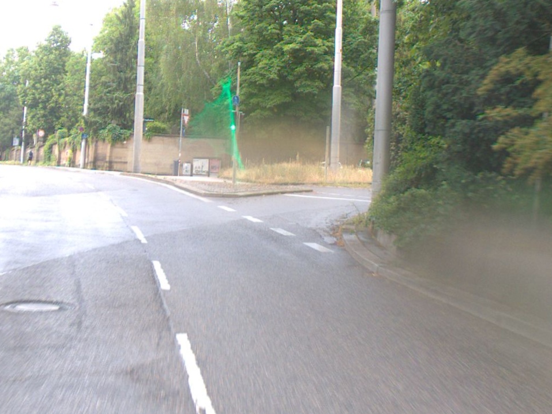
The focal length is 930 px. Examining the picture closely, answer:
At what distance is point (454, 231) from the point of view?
42.0 ft

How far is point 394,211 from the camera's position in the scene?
58.6 ft

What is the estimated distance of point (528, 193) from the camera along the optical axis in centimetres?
1273

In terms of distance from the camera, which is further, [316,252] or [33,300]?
[316,252]

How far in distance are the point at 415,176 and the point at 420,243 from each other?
631 cm

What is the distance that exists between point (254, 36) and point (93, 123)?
1529cm

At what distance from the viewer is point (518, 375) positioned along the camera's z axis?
7.16 m

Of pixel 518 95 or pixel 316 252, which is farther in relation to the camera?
pixel 316 252

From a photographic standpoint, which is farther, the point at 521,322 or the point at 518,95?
the point at 518,95

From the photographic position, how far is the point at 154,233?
18.2 m

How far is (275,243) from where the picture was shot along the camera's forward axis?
57.1ft

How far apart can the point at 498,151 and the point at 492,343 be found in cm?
520

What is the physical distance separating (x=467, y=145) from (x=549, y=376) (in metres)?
6.68

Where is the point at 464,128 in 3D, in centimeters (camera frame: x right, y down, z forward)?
(258, -103, 1302)

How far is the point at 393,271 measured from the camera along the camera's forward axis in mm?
13319

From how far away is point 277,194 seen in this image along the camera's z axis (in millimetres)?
31693

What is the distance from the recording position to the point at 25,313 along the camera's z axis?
30.7ft

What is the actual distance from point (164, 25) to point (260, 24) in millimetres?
9168

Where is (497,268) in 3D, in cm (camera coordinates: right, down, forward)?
(259, 69, 1124)

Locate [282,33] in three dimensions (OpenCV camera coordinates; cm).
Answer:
(45, -1106, 6225)

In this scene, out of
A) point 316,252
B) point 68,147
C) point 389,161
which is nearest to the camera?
point 316,252

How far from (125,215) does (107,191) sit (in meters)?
8.26

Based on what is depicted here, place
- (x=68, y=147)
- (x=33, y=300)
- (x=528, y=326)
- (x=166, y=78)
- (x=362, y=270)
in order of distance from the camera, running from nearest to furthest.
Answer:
(x=528, y=326) → (x=33, y=300) → (x=362, y=270) → (x=166, y=78) → (x=68, y=147)
